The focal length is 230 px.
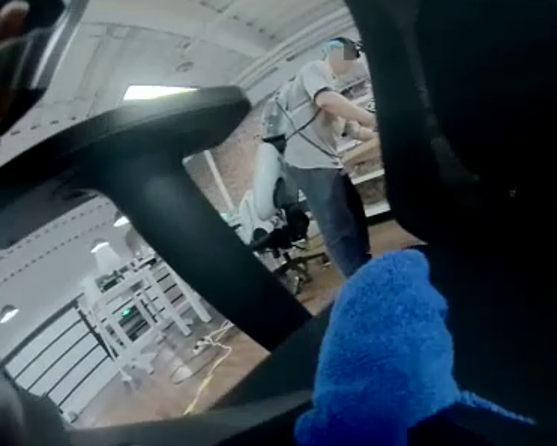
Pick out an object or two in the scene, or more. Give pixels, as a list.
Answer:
- cloth [383, 364]

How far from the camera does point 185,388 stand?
124.4 cm

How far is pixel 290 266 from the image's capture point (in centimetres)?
204.8

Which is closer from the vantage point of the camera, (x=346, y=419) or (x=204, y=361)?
(x=346, y=419)

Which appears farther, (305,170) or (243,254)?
(305,170)

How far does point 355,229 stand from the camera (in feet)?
3.581

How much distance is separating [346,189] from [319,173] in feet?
0.500

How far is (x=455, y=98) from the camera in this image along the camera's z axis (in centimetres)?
15.3

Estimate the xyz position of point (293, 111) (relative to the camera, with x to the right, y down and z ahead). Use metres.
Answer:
(0.049, -0.546, 1.136)

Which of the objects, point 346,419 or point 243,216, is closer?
point 346,419

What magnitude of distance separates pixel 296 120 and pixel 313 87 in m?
0.172

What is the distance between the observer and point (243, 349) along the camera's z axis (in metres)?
1.327

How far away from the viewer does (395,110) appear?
0.658 ft

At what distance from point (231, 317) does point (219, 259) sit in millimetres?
52

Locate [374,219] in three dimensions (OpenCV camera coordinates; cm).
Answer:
(106.7, -6.6, 244.7)

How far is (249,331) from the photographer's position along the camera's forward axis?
0.196 meters

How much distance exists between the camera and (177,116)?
0.582 feet

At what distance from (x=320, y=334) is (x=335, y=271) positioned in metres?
1.697
